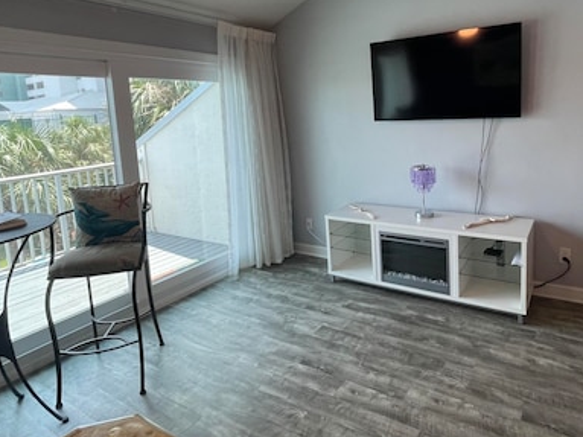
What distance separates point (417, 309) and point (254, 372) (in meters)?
1.21

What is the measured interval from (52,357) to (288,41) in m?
2.98

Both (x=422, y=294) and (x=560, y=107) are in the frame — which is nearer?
(x=560, y=107)

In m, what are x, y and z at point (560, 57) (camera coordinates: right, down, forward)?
(1.81, -1.08, 2.30)

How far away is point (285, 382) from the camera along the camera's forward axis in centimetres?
227

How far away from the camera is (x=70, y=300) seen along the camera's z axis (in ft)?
9.64

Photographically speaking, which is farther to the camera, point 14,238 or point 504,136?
point 504,136

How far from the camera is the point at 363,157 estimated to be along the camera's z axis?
3414 mm

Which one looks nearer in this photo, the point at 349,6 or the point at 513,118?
the point at 513,118

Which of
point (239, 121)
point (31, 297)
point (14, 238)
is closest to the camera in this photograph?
point (14, 238)

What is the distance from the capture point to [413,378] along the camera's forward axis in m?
2.17

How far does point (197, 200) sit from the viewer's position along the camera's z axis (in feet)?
12.2

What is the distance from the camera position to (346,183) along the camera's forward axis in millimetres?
3596

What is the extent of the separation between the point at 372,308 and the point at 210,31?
2.60 metres

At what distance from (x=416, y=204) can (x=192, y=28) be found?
237 cm

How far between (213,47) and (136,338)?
230 centimetres

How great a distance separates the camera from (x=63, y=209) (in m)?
2.86

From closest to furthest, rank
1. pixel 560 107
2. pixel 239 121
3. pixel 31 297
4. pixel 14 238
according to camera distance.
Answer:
pixel 14 238
pixel 560 107
pixel 31 297
pixel 239 121

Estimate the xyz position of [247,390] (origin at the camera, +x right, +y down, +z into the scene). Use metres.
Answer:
(-0.21, 0.87, 2.25)

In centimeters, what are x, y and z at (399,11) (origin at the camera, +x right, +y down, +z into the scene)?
(88, -167, 284)

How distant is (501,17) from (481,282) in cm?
192

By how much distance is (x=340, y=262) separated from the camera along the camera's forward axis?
342 cm

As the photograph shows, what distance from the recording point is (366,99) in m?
3.23
